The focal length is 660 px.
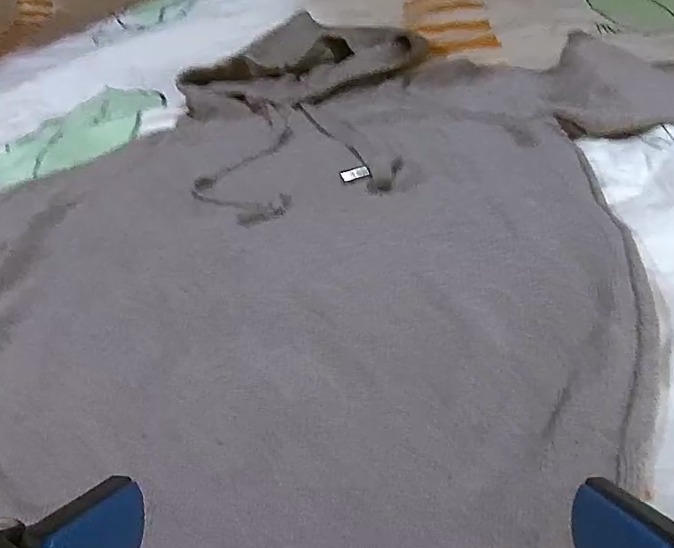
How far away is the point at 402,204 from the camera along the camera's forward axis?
410mm

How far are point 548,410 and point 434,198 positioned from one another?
0.186m

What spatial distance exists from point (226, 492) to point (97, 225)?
0.940ft

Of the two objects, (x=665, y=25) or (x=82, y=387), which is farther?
(x=665, y=25)

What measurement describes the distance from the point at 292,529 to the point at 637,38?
554 millimetres

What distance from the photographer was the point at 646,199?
1.186 feet

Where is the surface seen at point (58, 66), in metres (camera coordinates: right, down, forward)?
(-0.426, -0.324, 0.916)

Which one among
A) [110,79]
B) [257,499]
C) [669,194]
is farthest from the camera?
[110,79]

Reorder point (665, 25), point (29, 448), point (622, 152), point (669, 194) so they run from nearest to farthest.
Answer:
1. point (29, 448)
2. point (669, 194)
3. point (622, 152)
4. point (665, 25)

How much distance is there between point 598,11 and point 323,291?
48.5 centimetres

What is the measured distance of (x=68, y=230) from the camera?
1.601ft

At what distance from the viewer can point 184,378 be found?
1.081ft

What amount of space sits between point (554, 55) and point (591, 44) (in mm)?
75

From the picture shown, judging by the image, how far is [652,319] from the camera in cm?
26.4

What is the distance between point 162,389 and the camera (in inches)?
12.81

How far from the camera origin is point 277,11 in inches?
32.79

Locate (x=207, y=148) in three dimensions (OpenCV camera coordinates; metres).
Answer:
(-0.108, -0.106, 0.542)

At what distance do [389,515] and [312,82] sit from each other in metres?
0.455

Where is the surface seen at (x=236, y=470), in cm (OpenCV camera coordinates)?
(-4.4, 8.4, 27.5)

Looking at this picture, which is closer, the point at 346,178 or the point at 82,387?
the point at 82,387

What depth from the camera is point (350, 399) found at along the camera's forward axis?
0.291 m

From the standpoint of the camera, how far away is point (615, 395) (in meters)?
0.238

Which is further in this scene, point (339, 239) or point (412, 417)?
point (339, 239)
